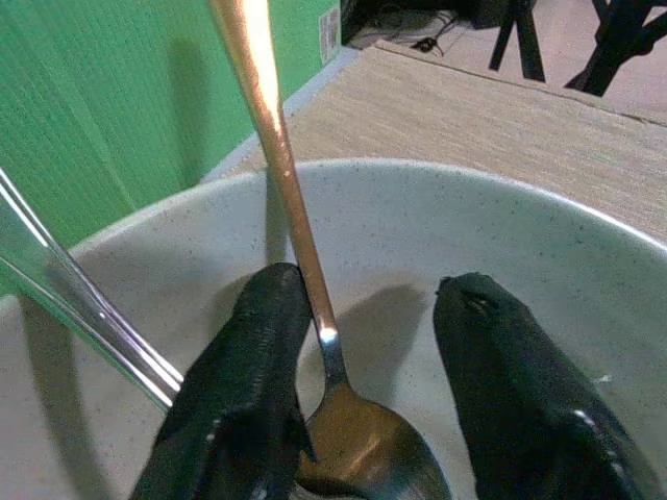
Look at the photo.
> Order the gold spoon at pixel (306, 247) and the spot at (232, 344) by distance to the camera: which is closest?
the spot at (232, 344)
> Order the spot at (71, 111) and the spot at (340, 426) by distance to the camera: which is closest?
the spot at (340, 426)
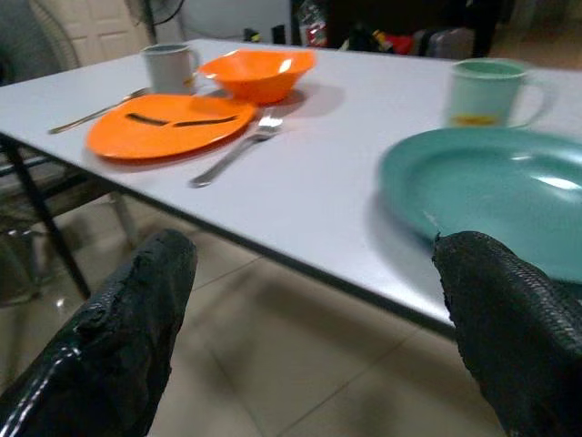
> Order the spot at (219, 179) and the spot at (297, 228) by distance to the camera: which is closest?
the spot at (297, 228)
> Order the teal plate at pixel (491, 191) and the spot at (296, 129) by distance to the camera: which is closest?
the teal plate at pixel (491, 191)
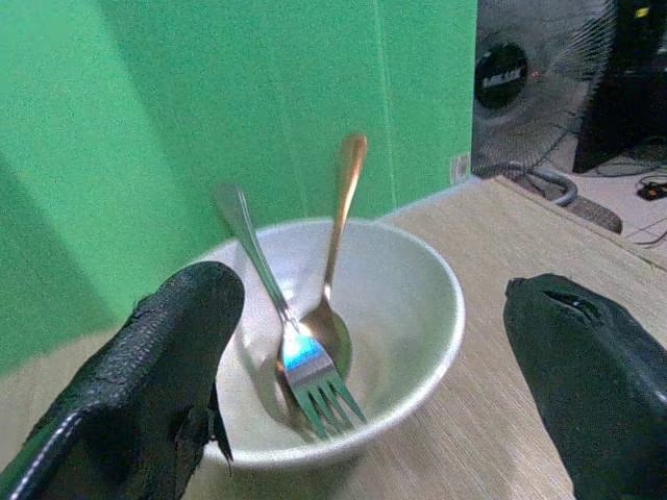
> Order the silver fork at pixel (287, 321) and the spot at (91, 339) by distance to the camera: which is closest?
the silver fork at pixel (287, 321)
> Order the spot at (431, 292) and the bronze-handled spoon at pixel (330, 324) by distance to the camera: which is closest?
the spot at (431, 292)
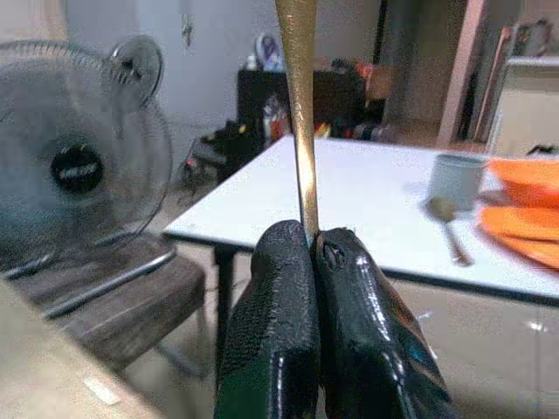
> Order the utensil at pixel (299, 104) and the spot at (43, 342) by distance to the camera: which is closest?
the utensil at pixel (299, 104)
> Order the spot at (165, 232) and the spot at (494, 171) by distance to the camera: which is closest?
the spot at (165, 232)
